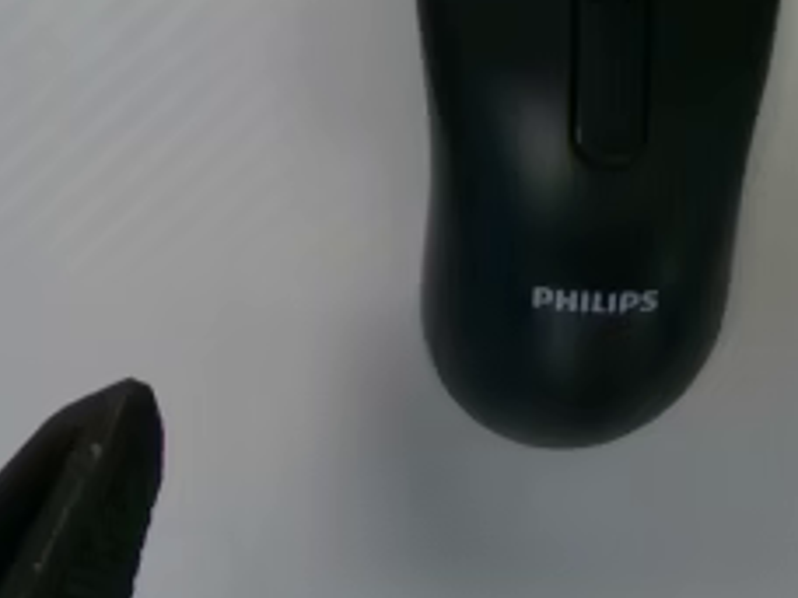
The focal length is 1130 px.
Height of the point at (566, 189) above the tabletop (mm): 36
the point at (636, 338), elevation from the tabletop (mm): 34
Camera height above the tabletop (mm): 212
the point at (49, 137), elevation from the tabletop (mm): 0
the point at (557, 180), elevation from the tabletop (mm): 36
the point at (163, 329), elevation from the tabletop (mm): 0
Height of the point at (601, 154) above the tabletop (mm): 36
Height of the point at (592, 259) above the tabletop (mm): 37
